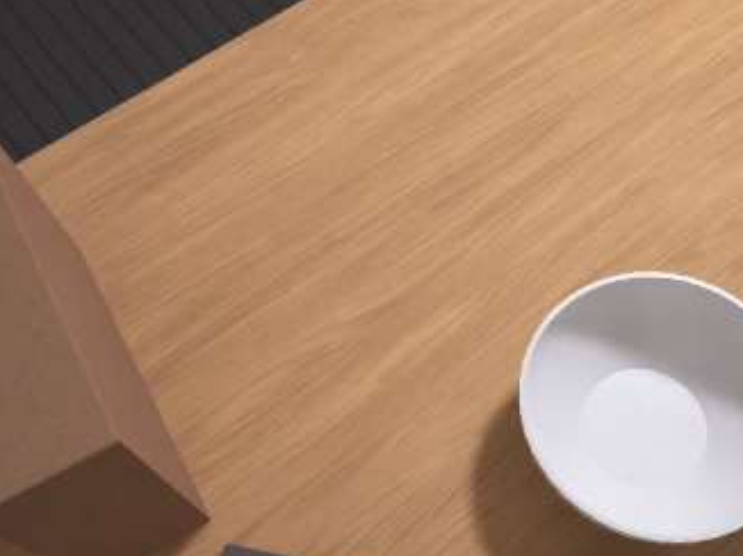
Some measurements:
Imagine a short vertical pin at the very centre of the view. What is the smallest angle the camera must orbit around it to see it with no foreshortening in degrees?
~61°
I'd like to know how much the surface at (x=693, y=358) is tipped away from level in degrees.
~37°
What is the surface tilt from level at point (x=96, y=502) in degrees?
~90°
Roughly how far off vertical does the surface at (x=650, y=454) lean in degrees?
~90°
